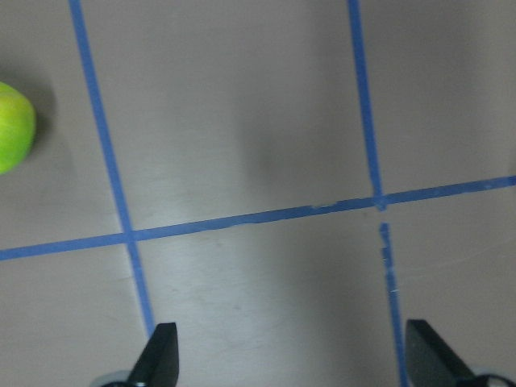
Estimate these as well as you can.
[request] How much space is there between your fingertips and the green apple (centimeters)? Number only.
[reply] 28.4
